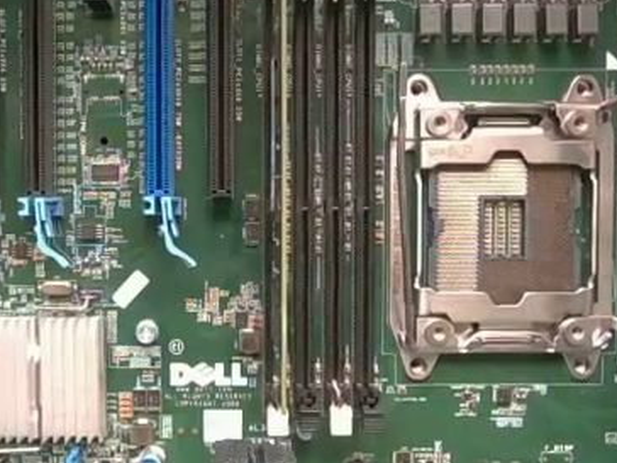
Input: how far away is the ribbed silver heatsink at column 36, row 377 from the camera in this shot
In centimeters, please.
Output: From where the picture was taken, the ribbed silver heatsink at column 36, row 377 is about 21.2 cm away.
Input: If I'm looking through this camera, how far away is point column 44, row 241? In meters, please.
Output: The depth of point column 44, row 241 is 0.206 m.
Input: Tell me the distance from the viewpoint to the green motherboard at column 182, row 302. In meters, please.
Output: The estimated depth of the green motherboard at column 182, row 302 from the camera is 0.226 m.
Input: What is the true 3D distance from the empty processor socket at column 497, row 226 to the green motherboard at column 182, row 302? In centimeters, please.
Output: The distance of the empty processor socket at column 497, row 226 from the green motherboard at column 182, row 302 is about 11.0 cm.
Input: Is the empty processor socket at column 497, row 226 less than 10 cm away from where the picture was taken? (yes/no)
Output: no
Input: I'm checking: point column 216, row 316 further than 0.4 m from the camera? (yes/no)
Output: no
